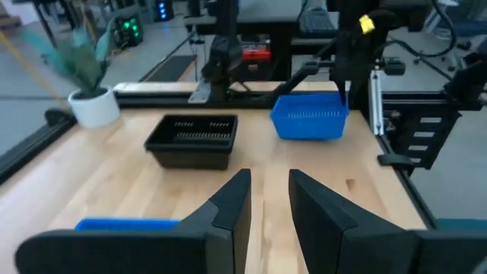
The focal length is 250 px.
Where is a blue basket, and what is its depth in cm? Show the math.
Location: (308, 116)
Edge pixels: (272, 119), (347, 115)
Size in the image = √((347 - 272)² + (119 - 115)²) = 75 px
True size ≈ 14.4 cm
Depth = focal length × true size / size in the image = 250 × 14.4 / 75 = 48.0 cm
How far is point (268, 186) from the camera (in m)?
0.431
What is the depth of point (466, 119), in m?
2.052
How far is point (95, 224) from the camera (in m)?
0.303
